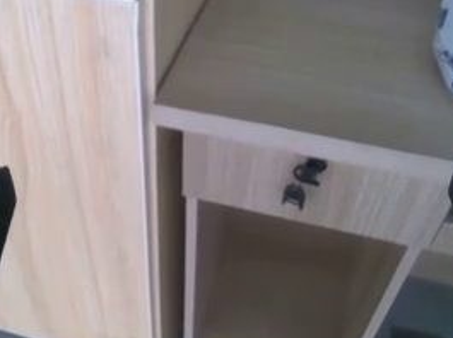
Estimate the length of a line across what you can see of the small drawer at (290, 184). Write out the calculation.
Real size ≈ 28.6 cm
Endpoints: (185, 161), (444, 218)
Size in pixels = √((444 − 185)² + (218 − 161)²) = 265 px
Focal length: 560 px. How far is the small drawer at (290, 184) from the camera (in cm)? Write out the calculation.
Distance = focal length × real size / size in pixels = 560 × 28.6 / 265 = 60.4 cm
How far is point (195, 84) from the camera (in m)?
0.597
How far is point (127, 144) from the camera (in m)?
0.625
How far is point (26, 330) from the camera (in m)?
1.035
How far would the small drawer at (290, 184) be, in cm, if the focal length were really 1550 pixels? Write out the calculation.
Distance = focal length × real size / size in pixels = 1550 × 28.6 / 265 = 167.3 cm
